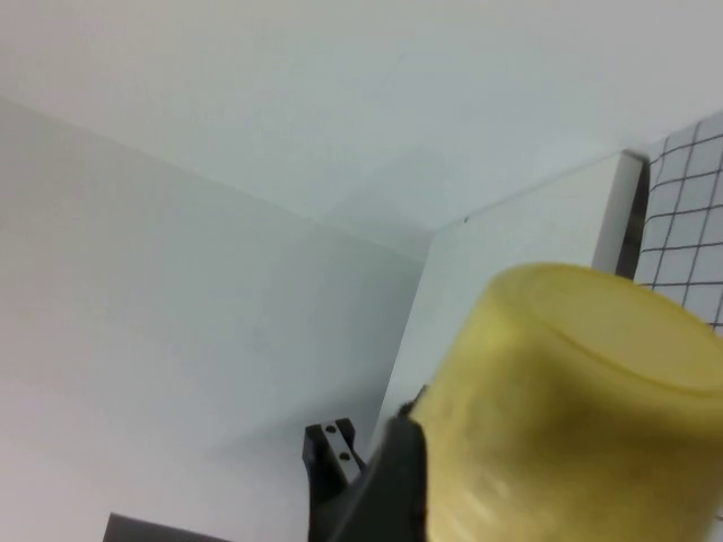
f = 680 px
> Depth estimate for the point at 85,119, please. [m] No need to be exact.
Depth: 1.33 metres.
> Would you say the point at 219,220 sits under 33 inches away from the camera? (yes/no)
No.
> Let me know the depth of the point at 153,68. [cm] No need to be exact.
103 centimetres.
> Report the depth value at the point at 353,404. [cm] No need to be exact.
Depth: 152 centimetres.
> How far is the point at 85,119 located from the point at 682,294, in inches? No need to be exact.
About 44 inches, straight-line.
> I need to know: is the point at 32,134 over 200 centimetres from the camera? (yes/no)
No.
